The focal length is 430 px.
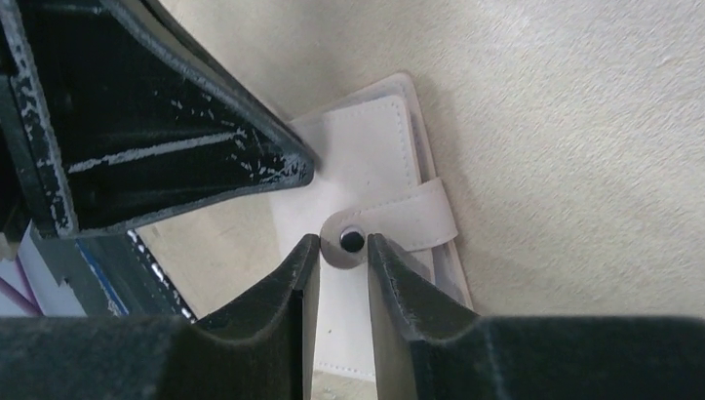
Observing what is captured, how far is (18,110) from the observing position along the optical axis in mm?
95

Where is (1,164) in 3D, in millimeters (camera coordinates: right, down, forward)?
(-87, -9, 102)

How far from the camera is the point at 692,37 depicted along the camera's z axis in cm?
10.9

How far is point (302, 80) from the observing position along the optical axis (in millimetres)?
185

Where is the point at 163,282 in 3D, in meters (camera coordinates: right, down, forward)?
(-0.124, 0.054, 0.275)

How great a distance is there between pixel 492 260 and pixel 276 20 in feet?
0.447

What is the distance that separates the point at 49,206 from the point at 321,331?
0.112m

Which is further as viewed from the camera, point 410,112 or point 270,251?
point 270,251

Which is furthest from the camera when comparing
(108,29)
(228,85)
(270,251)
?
(270,251)

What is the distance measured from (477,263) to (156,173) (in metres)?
0.112

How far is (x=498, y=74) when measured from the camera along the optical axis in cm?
13.8

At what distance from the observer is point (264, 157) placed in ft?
0.472

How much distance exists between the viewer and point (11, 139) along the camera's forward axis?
9.8 centimetres

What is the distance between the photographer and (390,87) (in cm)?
15.8

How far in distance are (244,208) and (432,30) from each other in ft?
0.420

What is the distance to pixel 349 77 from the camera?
0.560 ft

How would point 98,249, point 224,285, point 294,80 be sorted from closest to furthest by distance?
point 294,80, point 224,285, point 98,249

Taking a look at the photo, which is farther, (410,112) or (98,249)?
(98,249)

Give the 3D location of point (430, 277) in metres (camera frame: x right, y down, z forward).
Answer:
(0.027, 0.027, 0.150)

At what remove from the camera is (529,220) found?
140 millimetres

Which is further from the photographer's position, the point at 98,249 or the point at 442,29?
the point at 98,249

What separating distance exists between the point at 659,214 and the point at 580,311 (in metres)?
0.038
